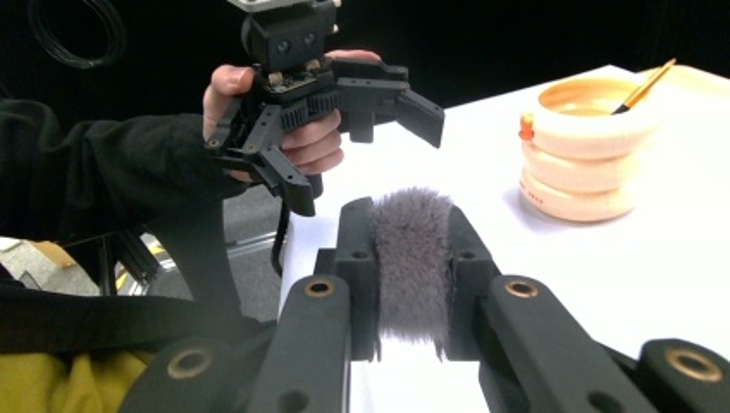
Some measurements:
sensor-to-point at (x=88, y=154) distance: 37.5 centimetres
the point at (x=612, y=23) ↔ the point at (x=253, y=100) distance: 99.4 centimetres
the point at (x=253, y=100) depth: 25.0 centimetres
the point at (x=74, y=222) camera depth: 38.5 centimetres
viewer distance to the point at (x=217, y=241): 51.8 centimetres
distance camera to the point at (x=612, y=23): 88.9 centimetres
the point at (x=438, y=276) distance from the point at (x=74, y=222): 43.8 centimetres
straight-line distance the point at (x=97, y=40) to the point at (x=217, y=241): 87.2 centimetres
